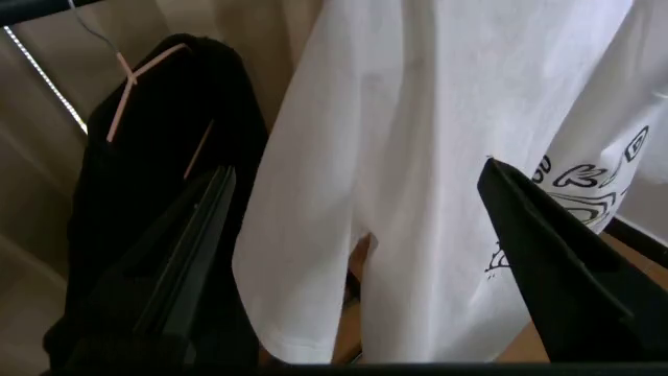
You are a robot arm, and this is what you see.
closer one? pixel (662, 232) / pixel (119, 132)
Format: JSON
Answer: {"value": "pixel (119, 132)"}
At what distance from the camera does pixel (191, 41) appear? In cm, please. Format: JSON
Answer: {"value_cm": 39.7}
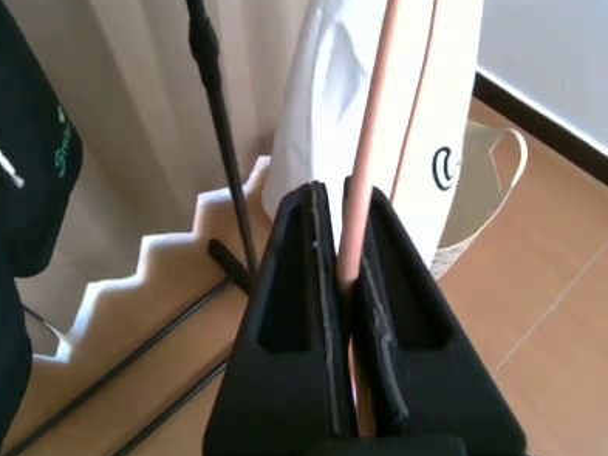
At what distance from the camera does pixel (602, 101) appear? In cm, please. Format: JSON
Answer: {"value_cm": 131.3}
